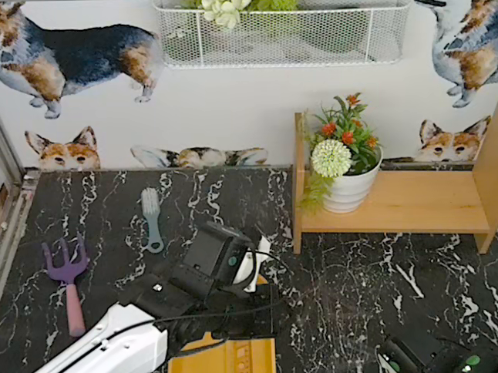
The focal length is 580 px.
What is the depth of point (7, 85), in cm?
110.1
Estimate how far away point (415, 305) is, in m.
1.025
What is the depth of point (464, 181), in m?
1.119
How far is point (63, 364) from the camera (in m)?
0.503
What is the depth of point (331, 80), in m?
1.118
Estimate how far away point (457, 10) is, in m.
1.014
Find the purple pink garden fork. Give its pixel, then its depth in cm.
(68, 267), 108.1 cm
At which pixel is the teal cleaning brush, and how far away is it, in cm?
(150, 199), 117.9 cm
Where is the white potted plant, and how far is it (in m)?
(350, 190), 0.988 m
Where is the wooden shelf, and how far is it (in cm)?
(402, 201), 107.9 cm
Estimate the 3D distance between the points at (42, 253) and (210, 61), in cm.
49.4
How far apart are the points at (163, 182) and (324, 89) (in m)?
0.392
